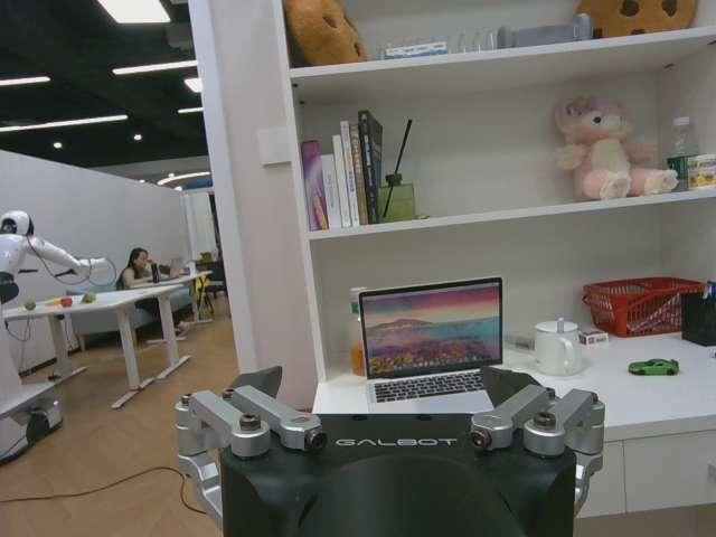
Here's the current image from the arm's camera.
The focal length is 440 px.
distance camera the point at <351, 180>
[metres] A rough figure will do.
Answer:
1.01 m
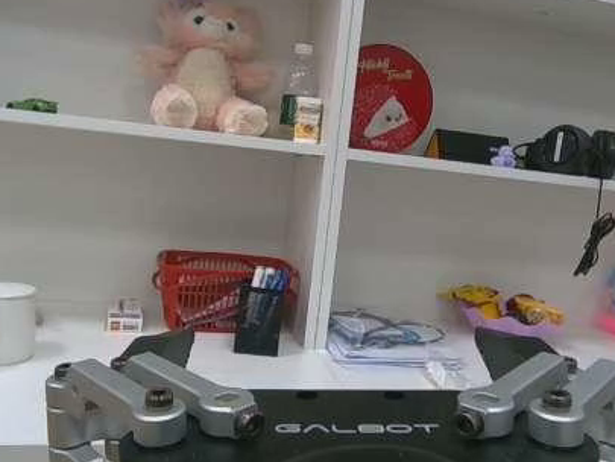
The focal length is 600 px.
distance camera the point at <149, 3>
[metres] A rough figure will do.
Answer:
1.11 m
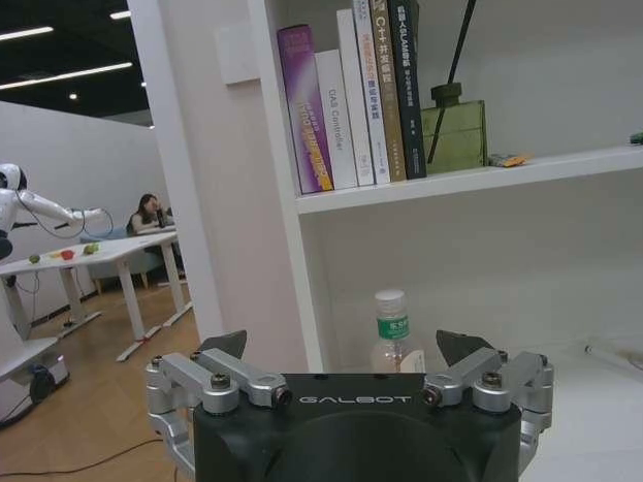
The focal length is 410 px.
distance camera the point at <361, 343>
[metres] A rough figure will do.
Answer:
0.76 m
